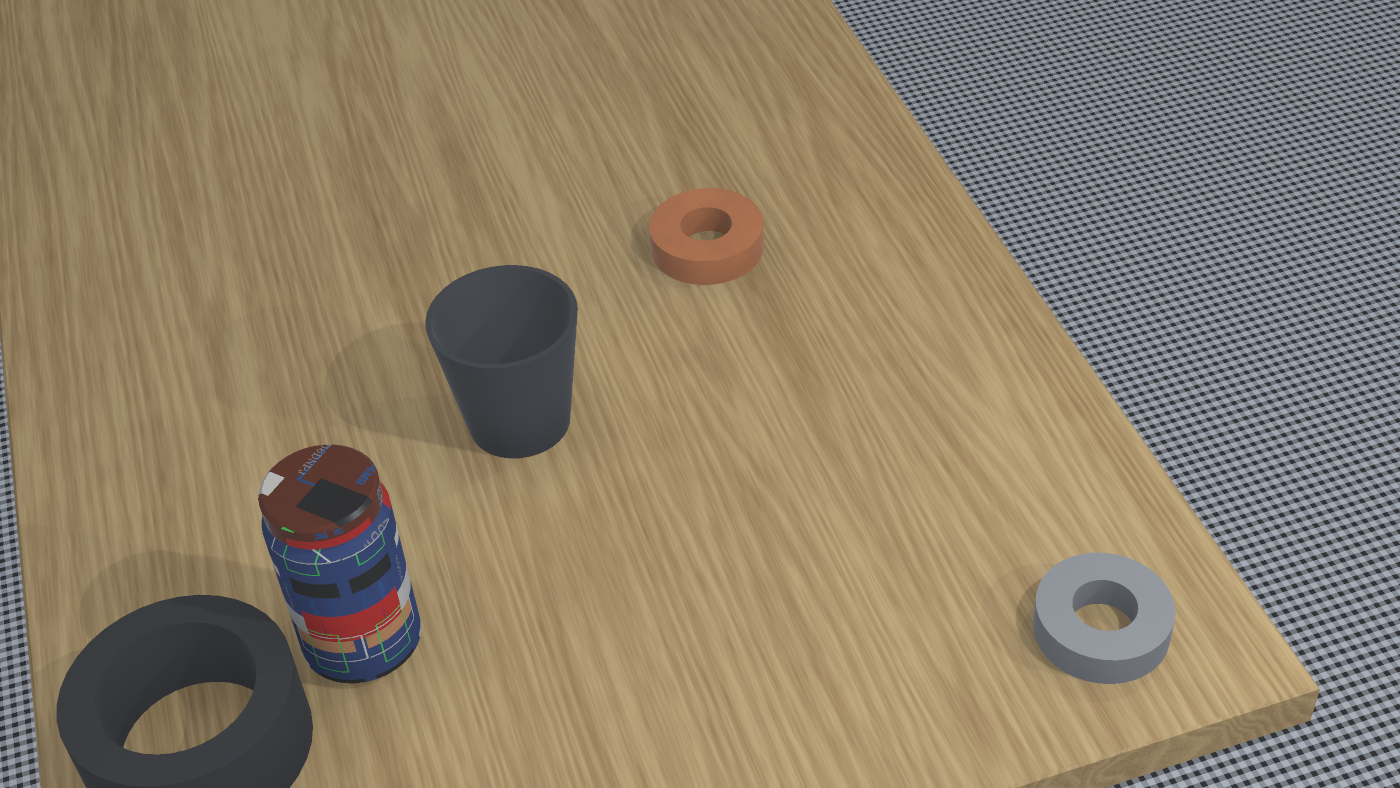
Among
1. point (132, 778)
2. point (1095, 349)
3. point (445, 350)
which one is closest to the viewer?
point (132, 778)

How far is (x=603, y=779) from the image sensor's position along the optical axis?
88.1cm

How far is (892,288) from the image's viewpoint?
3.665 ft

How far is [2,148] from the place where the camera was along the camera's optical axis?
4.151 ft

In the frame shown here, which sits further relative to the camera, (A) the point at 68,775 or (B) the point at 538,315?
(B) the point at 538,315

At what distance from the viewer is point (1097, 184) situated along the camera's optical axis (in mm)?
2574

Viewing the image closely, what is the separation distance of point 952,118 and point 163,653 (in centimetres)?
196.8

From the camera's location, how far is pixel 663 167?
1.212 meters

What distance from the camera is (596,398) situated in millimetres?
1063

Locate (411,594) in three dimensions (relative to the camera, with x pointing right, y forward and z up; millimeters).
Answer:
(-143, 920, -99)

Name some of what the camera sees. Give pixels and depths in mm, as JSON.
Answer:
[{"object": "cup", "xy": [503, 333], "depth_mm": 1047}]

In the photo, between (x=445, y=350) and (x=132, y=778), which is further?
(x=445, y=350)

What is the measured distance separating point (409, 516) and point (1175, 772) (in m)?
1.144

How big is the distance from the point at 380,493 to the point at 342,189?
399mm

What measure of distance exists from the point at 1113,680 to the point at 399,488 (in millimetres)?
395

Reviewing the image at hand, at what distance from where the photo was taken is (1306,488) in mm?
2159

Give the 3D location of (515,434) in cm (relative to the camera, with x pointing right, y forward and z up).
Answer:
(-10.1, 101.5, -2.2)

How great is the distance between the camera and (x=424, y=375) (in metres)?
1.084
